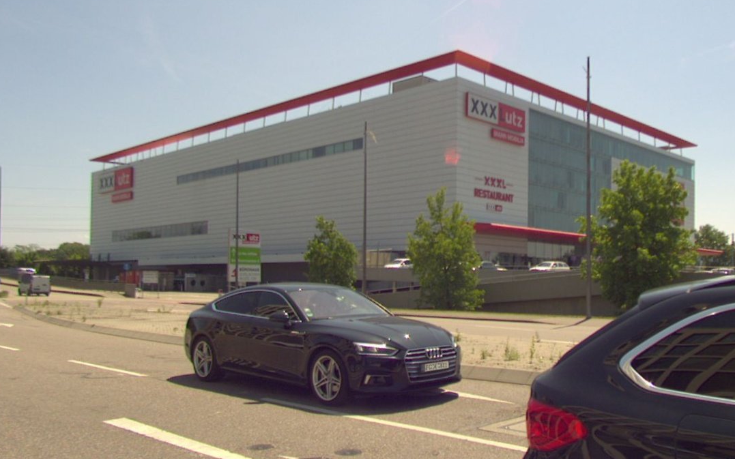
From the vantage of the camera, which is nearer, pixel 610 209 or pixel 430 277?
pixel 610 209

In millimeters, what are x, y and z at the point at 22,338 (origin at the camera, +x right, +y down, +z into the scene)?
(-9061, 2822, 18634)

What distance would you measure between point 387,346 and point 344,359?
534 millimetres

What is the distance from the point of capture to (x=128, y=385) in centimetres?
969

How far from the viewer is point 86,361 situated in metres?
12.8

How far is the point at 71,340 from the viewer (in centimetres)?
1770

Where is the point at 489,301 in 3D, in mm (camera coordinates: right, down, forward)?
(7985, 4496, 43553)

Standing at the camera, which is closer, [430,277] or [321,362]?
[321,362]

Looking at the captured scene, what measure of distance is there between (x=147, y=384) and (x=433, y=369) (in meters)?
4.50

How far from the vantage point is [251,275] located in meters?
57.6

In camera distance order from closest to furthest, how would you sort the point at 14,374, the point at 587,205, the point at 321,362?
1. the point at 321,362
2. the point at 14,374
3. the point at 587,205

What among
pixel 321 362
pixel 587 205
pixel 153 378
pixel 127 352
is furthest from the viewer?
pixel 587 205

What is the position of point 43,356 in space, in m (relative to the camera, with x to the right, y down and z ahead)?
(-6.35, 2.45, 13.85)

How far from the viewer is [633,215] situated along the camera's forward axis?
31450 millimetres

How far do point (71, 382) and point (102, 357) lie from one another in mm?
3692

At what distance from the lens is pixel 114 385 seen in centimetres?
965

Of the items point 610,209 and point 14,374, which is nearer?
point 14,374

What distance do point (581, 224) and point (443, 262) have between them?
9632 mm

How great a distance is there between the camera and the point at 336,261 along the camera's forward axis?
5079 centimetres

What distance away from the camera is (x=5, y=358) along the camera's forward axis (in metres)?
13.6

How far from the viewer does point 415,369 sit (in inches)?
294

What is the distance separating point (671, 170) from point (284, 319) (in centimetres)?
2941

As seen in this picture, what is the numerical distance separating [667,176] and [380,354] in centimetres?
2931
